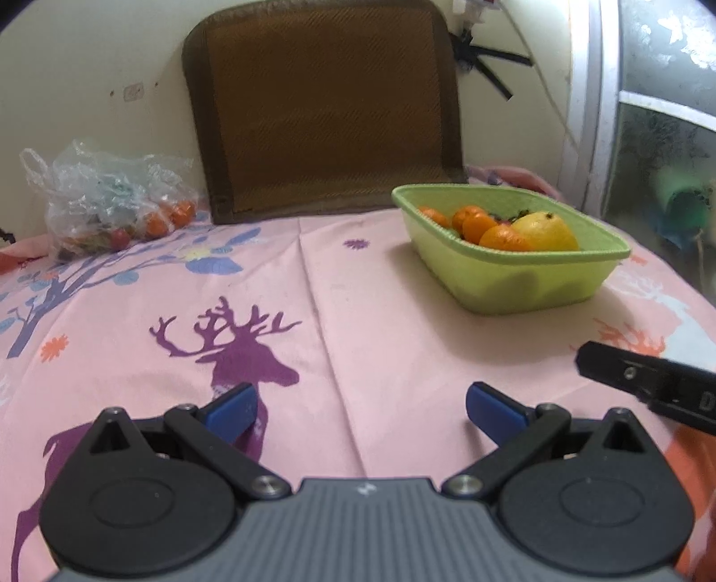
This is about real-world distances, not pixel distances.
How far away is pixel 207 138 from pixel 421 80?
1.040ft

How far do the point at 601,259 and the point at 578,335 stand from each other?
5.5 centimetres

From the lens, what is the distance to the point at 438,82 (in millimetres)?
404

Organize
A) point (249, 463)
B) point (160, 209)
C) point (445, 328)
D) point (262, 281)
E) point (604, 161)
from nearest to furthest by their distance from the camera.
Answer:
point (249, 463)
point (445, 328)
point (262, 281)
point (160, 209)
point (604, 161)

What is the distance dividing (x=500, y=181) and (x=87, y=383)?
59.0 cm

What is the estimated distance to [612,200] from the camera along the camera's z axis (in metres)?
0.493

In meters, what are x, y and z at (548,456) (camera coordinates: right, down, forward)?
(0.049, 0.040, 0.073)

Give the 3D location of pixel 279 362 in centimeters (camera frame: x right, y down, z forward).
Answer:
(-4.8, 3.0, 17.8)

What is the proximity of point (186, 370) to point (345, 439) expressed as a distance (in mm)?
102

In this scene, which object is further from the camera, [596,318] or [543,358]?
[596,318]

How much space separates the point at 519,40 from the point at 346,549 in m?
0.670

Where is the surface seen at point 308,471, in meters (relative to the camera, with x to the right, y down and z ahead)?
(-0.024, 0.067, 0.124)

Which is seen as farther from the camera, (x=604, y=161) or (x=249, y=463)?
(x=604, y=161)

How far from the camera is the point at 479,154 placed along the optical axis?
50.0cm

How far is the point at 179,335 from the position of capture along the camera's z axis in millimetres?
196

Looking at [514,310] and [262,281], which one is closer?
[514,310]

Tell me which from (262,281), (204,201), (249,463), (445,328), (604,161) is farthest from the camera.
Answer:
(604,161)

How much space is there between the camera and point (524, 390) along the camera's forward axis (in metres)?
0.162

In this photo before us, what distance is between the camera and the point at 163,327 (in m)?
0.203

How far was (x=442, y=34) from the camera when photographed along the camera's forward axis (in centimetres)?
36.3

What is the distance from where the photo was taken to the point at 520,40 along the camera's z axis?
0.392 metres

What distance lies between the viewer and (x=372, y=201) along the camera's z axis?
42.7 cm

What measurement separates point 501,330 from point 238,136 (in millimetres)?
412
